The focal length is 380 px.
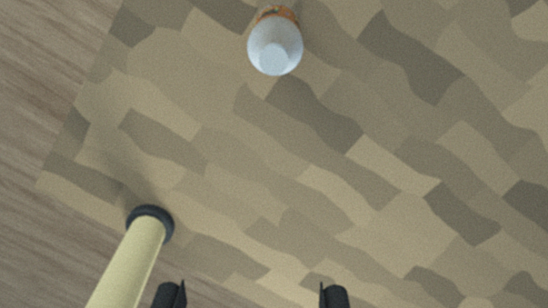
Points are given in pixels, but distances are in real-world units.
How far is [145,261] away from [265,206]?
0.226 meters

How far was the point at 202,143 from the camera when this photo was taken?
64.6cm

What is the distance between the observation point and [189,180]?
68.3cm

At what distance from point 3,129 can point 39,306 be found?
1.070m

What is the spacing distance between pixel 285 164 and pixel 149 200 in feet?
0.867

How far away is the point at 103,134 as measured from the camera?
64.4cm

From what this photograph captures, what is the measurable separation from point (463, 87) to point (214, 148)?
0.405 m

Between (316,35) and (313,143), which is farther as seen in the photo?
(313,143)

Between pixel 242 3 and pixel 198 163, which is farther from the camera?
pixel 198 163

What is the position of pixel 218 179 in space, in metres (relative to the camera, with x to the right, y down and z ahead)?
(-0.099, 0.045, 0.680)

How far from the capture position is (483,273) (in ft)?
2.515

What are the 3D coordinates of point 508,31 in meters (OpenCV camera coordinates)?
(0.333, -0.174, 0.548)

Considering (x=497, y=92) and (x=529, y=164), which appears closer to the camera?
(x=497, y=92)

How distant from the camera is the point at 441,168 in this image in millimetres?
656

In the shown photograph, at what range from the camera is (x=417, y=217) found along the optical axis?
707 millimetres

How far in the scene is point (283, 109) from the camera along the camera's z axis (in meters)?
0.613

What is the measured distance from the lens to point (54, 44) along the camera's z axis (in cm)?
137.5

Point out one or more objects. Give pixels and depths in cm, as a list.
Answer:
- bottle (275, 38): 40.3 cm
